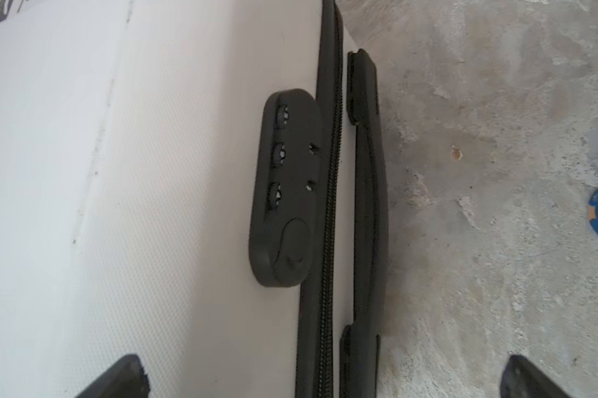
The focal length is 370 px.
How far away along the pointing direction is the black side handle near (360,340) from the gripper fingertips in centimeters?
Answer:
Around 8.0 centimeters
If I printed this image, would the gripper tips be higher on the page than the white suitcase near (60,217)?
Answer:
No
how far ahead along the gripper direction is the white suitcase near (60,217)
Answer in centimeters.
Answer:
Around 5.7 centimeters
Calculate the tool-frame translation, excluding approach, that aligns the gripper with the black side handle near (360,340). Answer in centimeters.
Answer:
Right by 2.8 centimeters, then down by 8.5 centimeters
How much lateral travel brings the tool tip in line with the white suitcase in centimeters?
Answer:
Left by 9.5 centimeters
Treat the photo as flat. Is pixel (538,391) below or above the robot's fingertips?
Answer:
Below
